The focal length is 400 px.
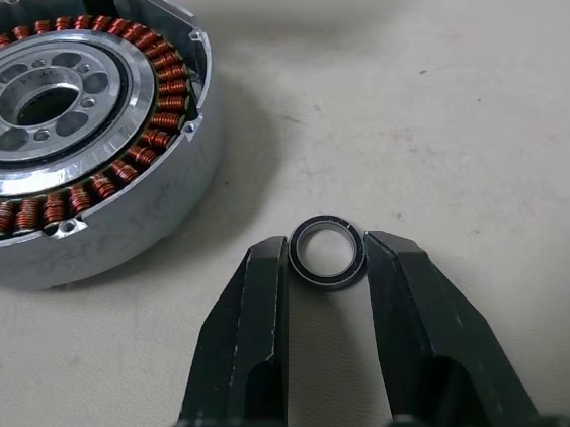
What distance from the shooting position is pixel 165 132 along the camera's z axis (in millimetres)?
104

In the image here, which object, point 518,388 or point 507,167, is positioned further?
point 507,167

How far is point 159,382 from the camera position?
9.2 centimetres

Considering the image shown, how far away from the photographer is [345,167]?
0.120 meters

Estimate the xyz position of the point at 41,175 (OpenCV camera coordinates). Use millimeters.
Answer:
(-58, -9, 93)

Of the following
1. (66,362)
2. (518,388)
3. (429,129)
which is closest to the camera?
(518,388)

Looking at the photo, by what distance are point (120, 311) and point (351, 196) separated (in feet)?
0.227

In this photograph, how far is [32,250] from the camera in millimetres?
83

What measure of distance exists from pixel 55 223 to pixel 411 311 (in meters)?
0.077

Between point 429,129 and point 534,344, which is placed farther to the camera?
point 429,129

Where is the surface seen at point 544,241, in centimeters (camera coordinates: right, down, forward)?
(6.9, 0.7, 10.6)

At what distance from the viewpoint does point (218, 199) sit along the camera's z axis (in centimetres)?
11.6

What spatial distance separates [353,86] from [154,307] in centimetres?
9.4

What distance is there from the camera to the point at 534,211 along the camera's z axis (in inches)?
4.34

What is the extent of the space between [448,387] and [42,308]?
0.315ft

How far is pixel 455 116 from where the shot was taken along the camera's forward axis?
0.414 ft

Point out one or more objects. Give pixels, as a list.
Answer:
- small dark ring (325, 249)

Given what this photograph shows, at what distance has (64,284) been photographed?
105 millimetres
